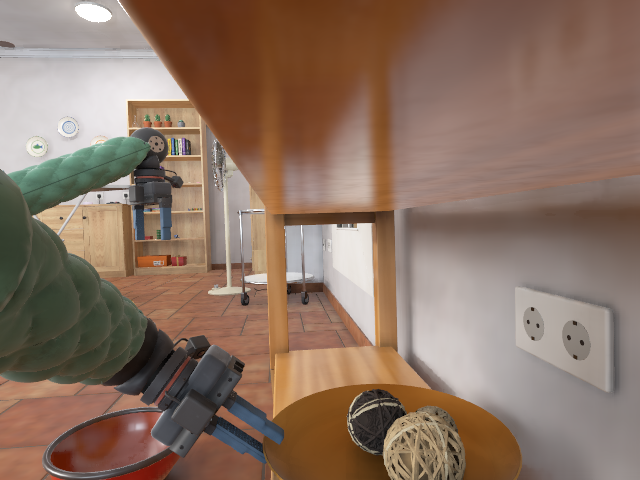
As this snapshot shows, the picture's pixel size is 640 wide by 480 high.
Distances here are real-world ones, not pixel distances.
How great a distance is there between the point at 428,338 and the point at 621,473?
505 mm

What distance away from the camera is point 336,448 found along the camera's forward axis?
0.542m

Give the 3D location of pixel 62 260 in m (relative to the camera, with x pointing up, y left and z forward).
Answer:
(-0.011, 0.142, 0.226)

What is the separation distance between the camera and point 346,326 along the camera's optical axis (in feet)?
6.492

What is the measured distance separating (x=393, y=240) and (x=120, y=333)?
74.6 centimetres

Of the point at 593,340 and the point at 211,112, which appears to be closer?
the point at 211,112

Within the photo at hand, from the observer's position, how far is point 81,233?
4.383 m

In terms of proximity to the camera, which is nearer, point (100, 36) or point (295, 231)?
point (295, 231)

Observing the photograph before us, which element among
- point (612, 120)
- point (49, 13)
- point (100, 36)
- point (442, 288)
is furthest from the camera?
point (100, 36)

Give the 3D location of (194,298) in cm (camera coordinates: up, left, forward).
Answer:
(-42.2, 90.5, 294.3)

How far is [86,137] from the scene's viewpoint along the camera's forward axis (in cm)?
475.2

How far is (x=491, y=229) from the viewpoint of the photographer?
0.608 meters

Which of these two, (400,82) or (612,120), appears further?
(612,120)

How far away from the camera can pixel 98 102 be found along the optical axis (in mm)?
4753

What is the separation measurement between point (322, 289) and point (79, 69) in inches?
158.07

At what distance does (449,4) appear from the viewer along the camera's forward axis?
55 mm

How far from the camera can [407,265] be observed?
3.343ft

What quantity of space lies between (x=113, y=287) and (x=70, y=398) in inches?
45.26

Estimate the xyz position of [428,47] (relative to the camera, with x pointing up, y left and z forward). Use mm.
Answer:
(32, -18, 69)

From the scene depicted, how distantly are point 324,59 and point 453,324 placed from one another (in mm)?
751

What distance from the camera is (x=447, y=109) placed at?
107 mm

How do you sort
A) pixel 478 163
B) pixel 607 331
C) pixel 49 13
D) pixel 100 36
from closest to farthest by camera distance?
pixel 478 163 → pixel 607 331 → pixel 49 13 → pixel 100 36

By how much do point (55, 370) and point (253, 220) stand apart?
3680 millimetres
